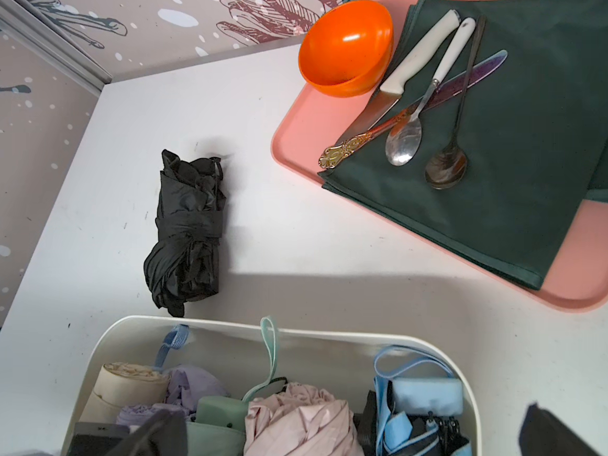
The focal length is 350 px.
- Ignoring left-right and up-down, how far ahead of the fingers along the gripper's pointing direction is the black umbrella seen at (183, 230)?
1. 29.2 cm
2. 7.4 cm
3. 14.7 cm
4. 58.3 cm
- 1
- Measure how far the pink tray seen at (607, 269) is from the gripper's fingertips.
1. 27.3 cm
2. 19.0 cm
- 1
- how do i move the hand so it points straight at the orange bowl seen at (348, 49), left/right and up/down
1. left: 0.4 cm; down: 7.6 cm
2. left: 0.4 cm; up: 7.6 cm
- 2
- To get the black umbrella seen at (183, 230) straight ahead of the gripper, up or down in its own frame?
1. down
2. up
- 1
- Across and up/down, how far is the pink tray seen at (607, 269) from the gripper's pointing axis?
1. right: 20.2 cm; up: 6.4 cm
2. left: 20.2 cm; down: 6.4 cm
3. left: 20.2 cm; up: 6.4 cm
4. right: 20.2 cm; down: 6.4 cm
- 4
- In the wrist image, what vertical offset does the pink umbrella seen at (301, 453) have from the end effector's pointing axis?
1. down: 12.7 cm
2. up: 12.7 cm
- 1
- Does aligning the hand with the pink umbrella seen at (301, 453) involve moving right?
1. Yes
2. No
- 2
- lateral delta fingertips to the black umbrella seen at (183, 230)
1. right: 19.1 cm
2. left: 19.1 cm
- 2
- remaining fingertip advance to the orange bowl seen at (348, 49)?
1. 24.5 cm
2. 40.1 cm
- 2
